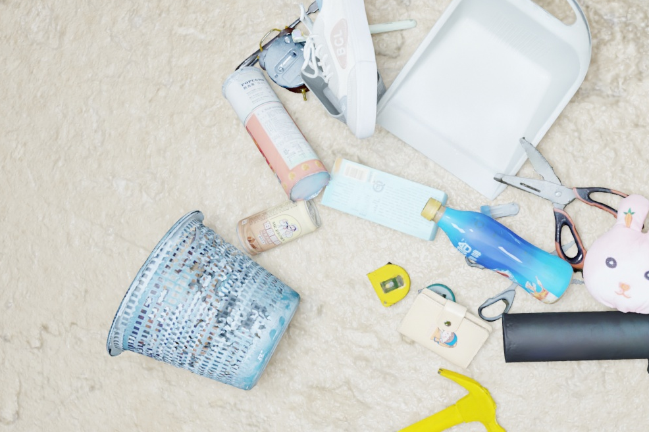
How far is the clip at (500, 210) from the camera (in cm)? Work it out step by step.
Edges: (481, 212), (519, 208)
True size across the line of sight ≈ 5.6 cm
Size in the image = √((519 − 481)² + (212 − 208)²) = 38 px
Focal length ≈ 600 px
Depth = focal length × true size ÷ size in the image = 600 × 5.6 ÷ 38 = 88.4 cm
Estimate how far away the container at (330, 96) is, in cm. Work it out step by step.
Edges: (300, 78), (386, 86)
True size across the line of sight ≈ 12.4 cm
Size in the image = √((386 − 300)² + (86 − 78)²) = 86 px
Depth = focal length × true size ÷ size in the image = 600 × 12.4 ÷ 86 = 86.5 cm
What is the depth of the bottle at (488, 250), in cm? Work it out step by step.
Edges: (423, 207), (565, 290)
True size across the line of sight ≈ 22.6 cm
Size in the image = √((565 − 423)² + (290 − 207)²) = 164 px
Depth = focal length × true size ÷ size in the image = 600 × 22.6 ÷ 164 = 82.7 cm
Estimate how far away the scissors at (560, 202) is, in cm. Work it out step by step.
Edges: (524, 150), (617, 210)
True size across the line of sight ≈ 15.3 cm
Size in the image = √((617 − 524)² + (210 − 150)²) = 111 px
Depth = focal length × true size ÷ size in the image = 600 × 15.3 ÷ 111 = 82.7 cm
